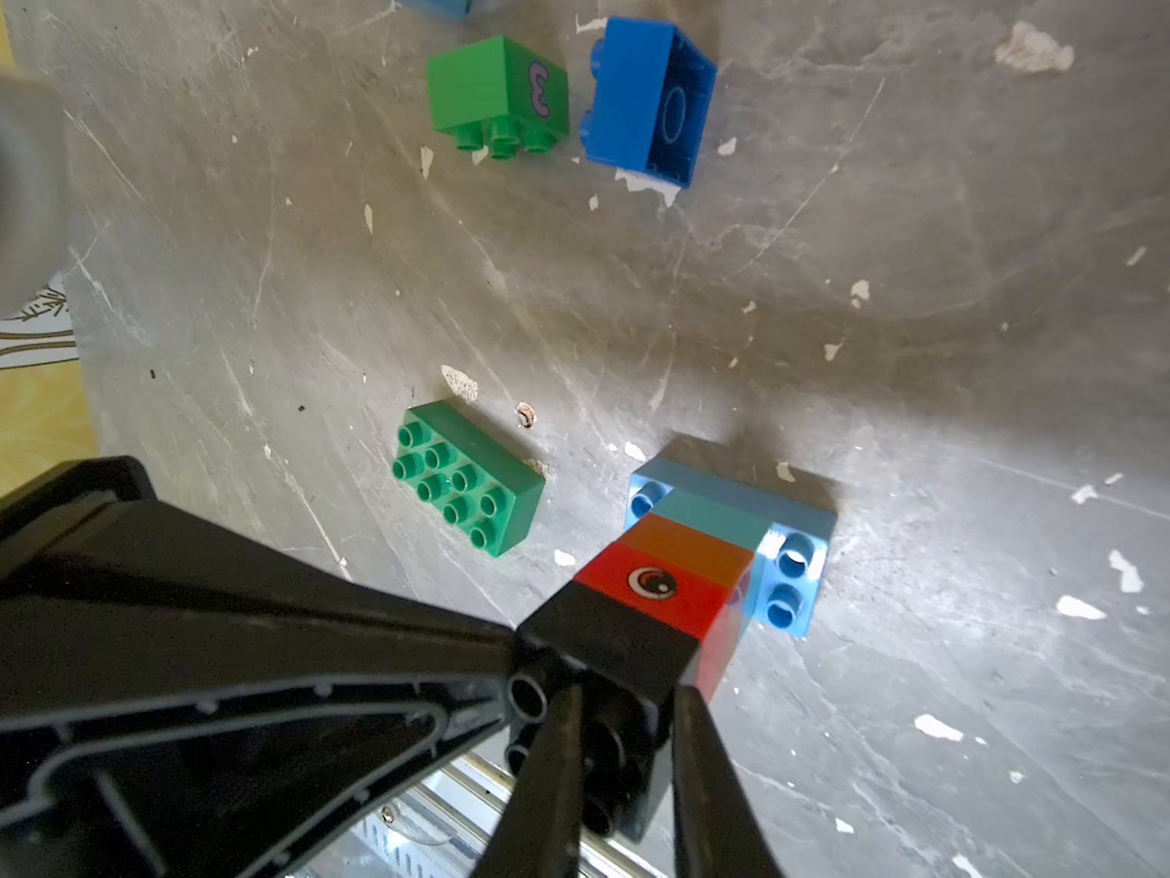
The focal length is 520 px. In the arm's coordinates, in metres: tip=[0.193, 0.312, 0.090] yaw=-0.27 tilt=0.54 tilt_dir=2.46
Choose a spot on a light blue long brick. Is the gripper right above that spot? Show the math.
Light blue long brick: pixel (794, 572)
Going straight down, the gripper lands at: (621, 716)
Offset right in the image ~ 0.018 m
Offset up in the image ~ -0.001 m
Image right, in the arm's axes = (cos(yaw), sin(yaw)) = (cos(-0.27), sin(-0.27)) = (0.964, -0.267)
Image up, in the arm's axes = (-sin(yaw), cos(yaw)) = (0.267, 0.964)
Move = offset right * image right + offset up * image up = 0.018 * (0.964, -0.267) + (-0.001) * (0.267, 0.964) = (0.017, -0.006) m
New position = tip + move = (0.193, 0.312) + (0.017, -0.006) = (0.210, 0.306) m
Distance to move = sqrt(0.017**2 + (-0.006)**2) = 0.018 m
Lined up (within 0.02 m)? 0.018 < 0.02, so yes
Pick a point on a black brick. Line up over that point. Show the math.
Black brick: pixel (613, 644)
Going straight down, the gripper lands at: (621, 716)
Offset right in the image ~ -0.001 m
Offset up in the image ~ 0.015 m
Image right, in the arm's axes = (cos(yaw), sin(yaw)) = (cos(-0.27), sin(-0.27)) = (0.964, -0.267)
Image up, in the arm's axes = (-sin(yaw), cos(yaw)) = (0.267, 0.964)
Move = offset right * image right + offset up * image up = -0.001 * (0.964, -0.267) + 0.015 * (0.267, 0.964) = (0.003, 0.015) m
New position = tip + move = (0.193, 0.312) + (0.003, 0.015) = (0.196, 0.327) m
Distance to move = sqrt(0.003**2 + 0.015**2) = 0.015 m
Lined up before moving (within 0.02 m)? 0.015 < 0.02, so yes
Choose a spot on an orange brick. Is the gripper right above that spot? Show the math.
Orange brick: pixel (695, 551)
Going straight down, the gripper lands at: (621, 716)
Offset right in the image ~ -0.002 m
Offset up in the image ~ 0.013 m
Image right, in the arm's axes = (cos(yaw), sin(yaw)) = (cos(-0.27), sin(-0.27)) = (0.964, -0.267)
Image up, in the arm's axes = (-sin(yaw), cos(yaw)) = (0.267, 0.964)
Move = offset right * image right + offset up * image up = -0.002 * (0.964, -0.267) + 0.013 * (0.267, 0.964) = (0.002, 0.013) m
New position = tip + move = (0.193, 0.312) + (0.002, 0.013) = (0.195, 0.325) m
Distance to move = sqrt(0.002**2 + 0.013**2) = 0.013 m
Lined up (within 0.02 m)? 0.013 < 0.02, so yes
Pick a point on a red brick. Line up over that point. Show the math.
Red brick: pixel (654, 589)
Going straight down, the gripper lands at: (621, 716)
Offset right in the image ~ -0.002 m
Offset up in the image ~ 0.014 m
Image right, in the arm's axes = (cos(yaw), sin(yaw)) = (cos(-0.27), sin(-0.27)) = (0.964, -0.267)
Image up, in the arm's axes = (-sin(yaw), cos(yaw)) = (0.267, 0.964)
Move = offset right * image right + offset up * image up = -0.002 * (0.964, -0.267) + 0.014 * (0.267, 0.964) = (0.002, 0.014) m
New position = tip + move = (0.193, 0.312) + (0.002, 0.014) = (0.195, 0.326) m
Distance to move = sqrt(0.002**2 + 0.014**2) = 0.014 m
Lined up before moving (within 0.02 m)? 0.014 < 0.02, so yes
